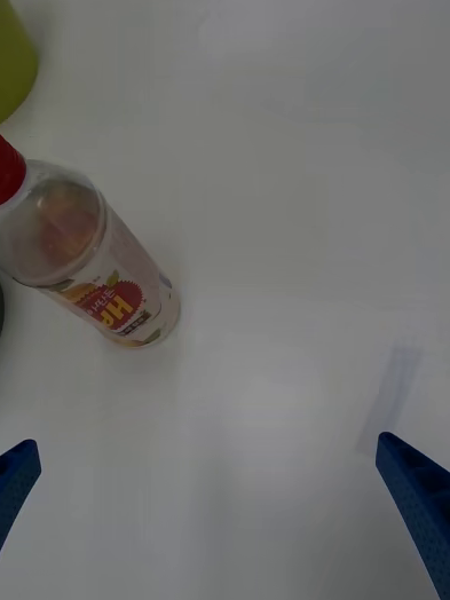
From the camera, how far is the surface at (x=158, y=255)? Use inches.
Roughly 15.3 inches.
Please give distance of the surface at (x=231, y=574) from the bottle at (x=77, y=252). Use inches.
Roughly 9.3 inches.
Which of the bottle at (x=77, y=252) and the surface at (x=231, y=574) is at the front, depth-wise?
The bottle at (x=77, y=252).
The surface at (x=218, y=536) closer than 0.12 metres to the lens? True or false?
False.
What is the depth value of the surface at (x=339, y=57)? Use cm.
Roughly 41.8 centimetres.
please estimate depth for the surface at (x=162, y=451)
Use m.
Roughly 0.332 metres.
